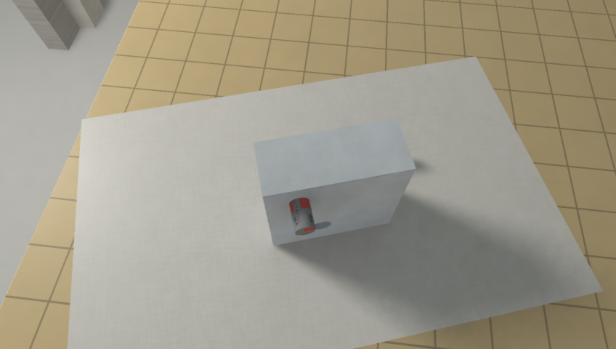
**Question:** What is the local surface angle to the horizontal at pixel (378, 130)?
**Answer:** 0°

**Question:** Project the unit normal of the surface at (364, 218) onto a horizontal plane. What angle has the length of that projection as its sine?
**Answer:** 90°

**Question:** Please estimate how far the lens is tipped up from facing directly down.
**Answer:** 28°

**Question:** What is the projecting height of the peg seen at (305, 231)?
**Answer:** 0.02 meters

